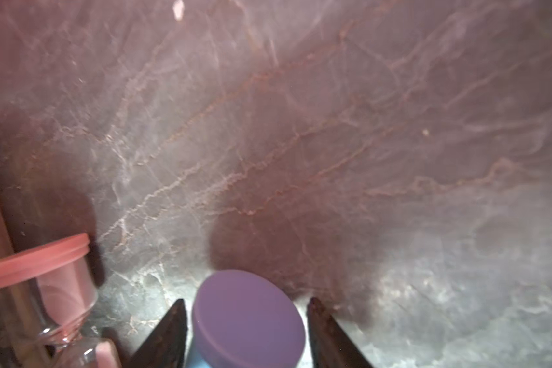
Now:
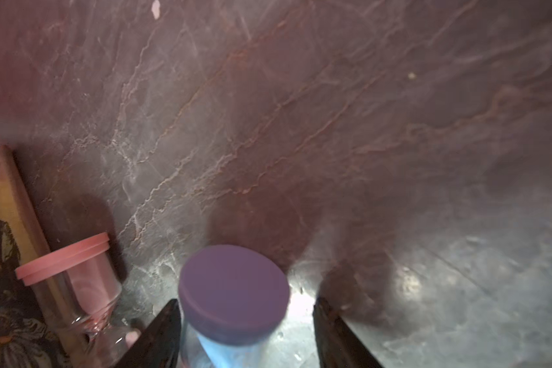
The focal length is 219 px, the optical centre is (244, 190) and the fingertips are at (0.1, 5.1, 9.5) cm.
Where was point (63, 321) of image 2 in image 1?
[23, 328]
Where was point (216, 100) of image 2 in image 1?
[233, 117]
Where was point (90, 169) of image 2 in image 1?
[76, 162]
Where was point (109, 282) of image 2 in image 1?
[86, 289]
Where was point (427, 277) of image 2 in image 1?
[413, 315]
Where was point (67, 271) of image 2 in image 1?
[40, 276]
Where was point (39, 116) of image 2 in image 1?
[17, 92]
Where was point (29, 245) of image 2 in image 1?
out of view
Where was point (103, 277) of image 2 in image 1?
[80, 283]
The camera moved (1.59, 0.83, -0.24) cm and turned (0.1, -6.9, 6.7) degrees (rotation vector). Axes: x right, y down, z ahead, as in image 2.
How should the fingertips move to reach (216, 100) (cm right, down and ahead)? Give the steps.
In image 1: (233, 117)
Lens distortion: small
Without the rotation = (233, 117) rotated by (-0.1, 6.9, -6.7) degrees = (251, 118)
Shift in x = 251 - 216 = 35 px
Pixels from centre = 251 - 244 = 7 px
Depth = (focal length * move right - pixels from centre * move ahead) / shift = (219 * 1.59 - 7 * (-0.24)) / 35 = (348.21 - (-1.68)) / 35 = 349.89 / 35 = 10.0 cm
Right of the camera ≈ -1.2 cm
Down from the camera ≈ -3.8 cm
From the fingertips = (right, down, depth) - fingertips = (-1.2, -3.8, 10.0) - (0.1, 5.1, 9.5) = (-1.3, -8.9, 0.5) cm
Is that point where the fingertips would close? no
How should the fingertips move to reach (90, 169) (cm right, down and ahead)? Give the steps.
In image 1: (76, 162)
Lens distortion: small
Without the rotation = (76, 162) rotated by (-0.1, 6.9, -6.7) degrees = (113, 181)
Shift in x = 113 - 90 = 23 px
Pixels from centre = 113 - 244 = -131 px
Depth = (focal length * move right - pixels from centre * move ahead) / shift = (219 * 1.59 - (-131) * (-0.24)) / 23 = (348.21 - 31.44) / 23 = 316.77 / 23 = 13.8 cm
Right of the camera ≈ -9.6 cm
Down from the camera ≈ -1.2 cm
From the fingertips = (right, down, depth) - fingertips = (-9.6, -1.2, 13.8) - (0.1, 5.1, 9.5) = (-9.7, -6.3, 4.3) cm
Is that point where the fingertips would close? no
